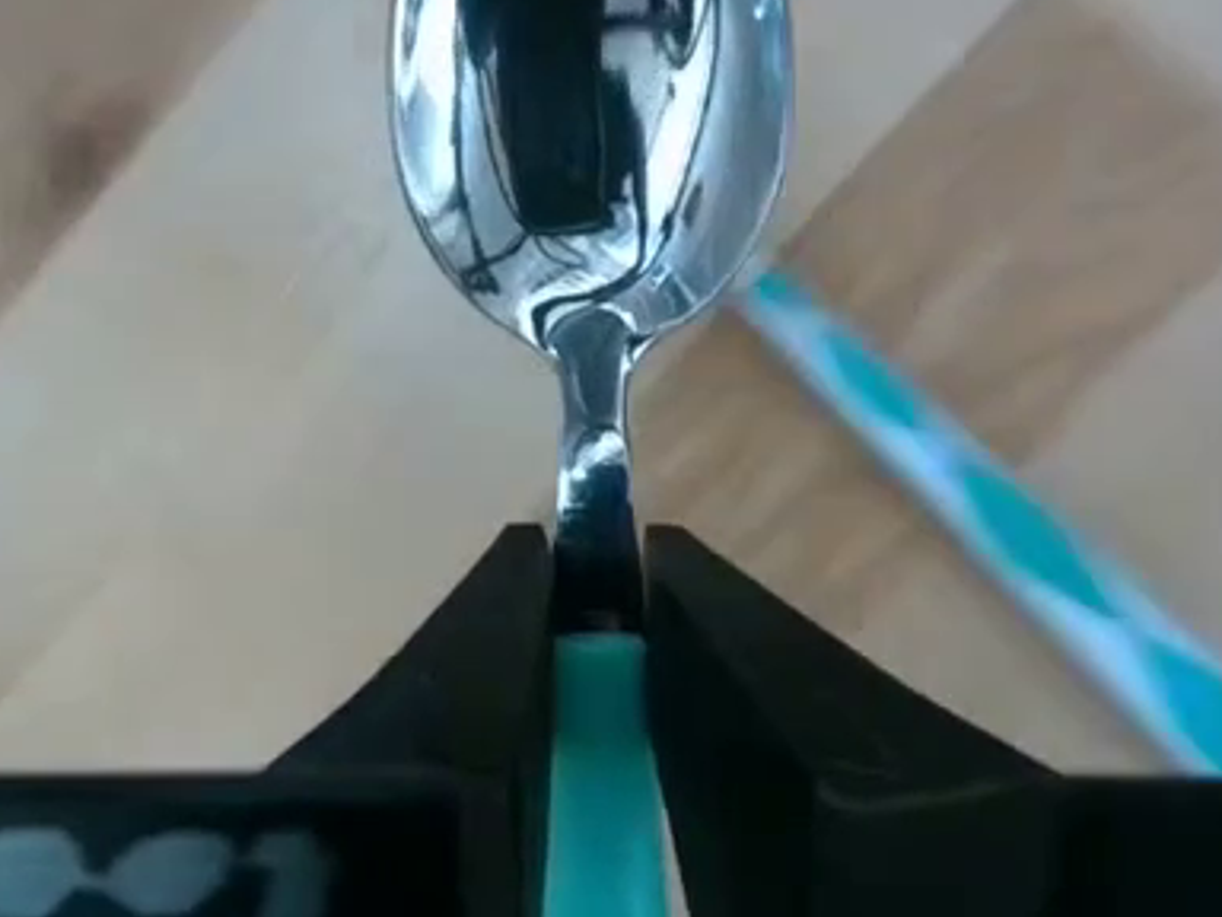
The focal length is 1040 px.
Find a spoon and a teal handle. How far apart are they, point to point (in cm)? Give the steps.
Spoon: at (593, 1), depth ≈ 10.3 cm
Teal handle: at (603, 886), depth ≈ 9.2 cm
Gap in the image plane ≈ 8.3 cm
Depth gap = 10.3 − 9.2 = 1.1 cm
Distance = √(gap in the image plane² + depth gap²) = √(8.3² + 1.1²) = 8.4 cm
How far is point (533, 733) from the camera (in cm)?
6.8
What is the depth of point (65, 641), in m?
0.173
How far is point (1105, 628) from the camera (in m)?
0.138
